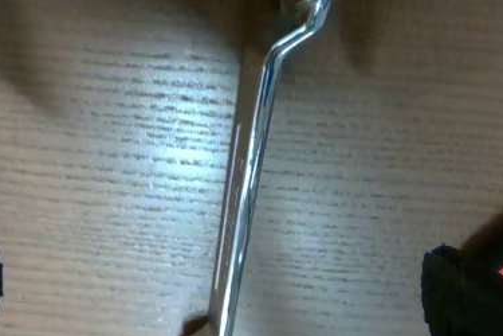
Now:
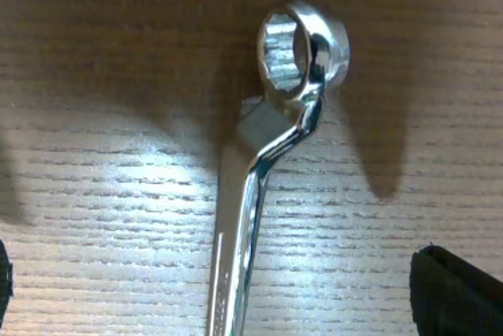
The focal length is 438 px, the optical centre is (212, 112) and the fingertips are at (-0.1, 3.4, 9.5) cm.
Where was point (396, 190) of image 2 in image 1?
[386, 104]
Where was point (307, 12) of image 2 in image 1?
out of view
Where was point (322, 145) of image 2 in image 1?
[325, 58]
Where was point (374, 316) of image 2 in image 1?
[366, 224]
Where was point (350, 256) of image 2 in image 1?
[346, 164]
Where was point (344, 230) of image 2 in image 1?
[341, 139]
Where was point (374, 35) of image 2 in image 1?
out of view
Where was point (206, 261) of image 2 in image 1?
[223, 163]
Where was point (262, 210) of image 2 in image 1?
[272, 114]
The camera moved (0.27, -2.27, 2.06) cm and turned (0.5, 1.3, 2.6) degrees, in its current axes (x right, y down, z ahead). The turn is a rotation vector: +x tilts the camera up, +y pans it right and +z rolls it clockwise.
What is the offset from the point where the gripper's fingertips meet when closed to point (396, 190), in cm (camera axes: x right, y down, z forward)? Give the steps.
Same point in image 1: (386, 104)
Lens distortion: small
With the camera's turn undone = (386, 104) rotated by (-0.5, -1.3, -2.6) degrees = (374, 100)
Parallax in y = 100 - 190 = -90 px
Pixels from centre = 100 - 112 = -12 px
Depth = (focal length * move down - pixels from centre * move ahead) / parallax = (438 * (-2.27) - (-12) * 2.06) / (-90) = (-994.26 - (-24.72)) / (-90) = -969.54 / (-90) = 10.8 cm
Right of the camera = (x - centre x) * depth / focal length = (396 - 212) * 10.8 / 438 = 4.5 cm
Down from the camera = (y - centre y) * depth / focal length = (190 - 112) * 10.8 / 438 = 1.9 cm
From the fingertips = (right, down, depth) - fingertips = (4.5, 1.9, 10.8) - (-0.1, 3.4, 9.5) = (4.6, -1.5, 1.3) cm
Between the fingers? no
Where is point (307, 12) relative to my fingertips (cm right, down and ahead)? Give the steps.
Same point in image 1: out of view, so can't triangulate
Estimated depth ≈ 7.9 cm
Right of the camera = (x - centre x) * depth / focal length = (307 - 212) * 7.9 / 438 = 1.7 cm
Down from the camera = (y - centre y) * depth / focal length = (12 - 112) * 7.9 / 438 = -1.8 cm
From the fingertips = (right, down, depth) - fingertips = (1.7, -1.8, 7.9) - (-0.1, 3.4, 9.5) = (1.8, -5.2, -1.6) cm
Between the fingers? no
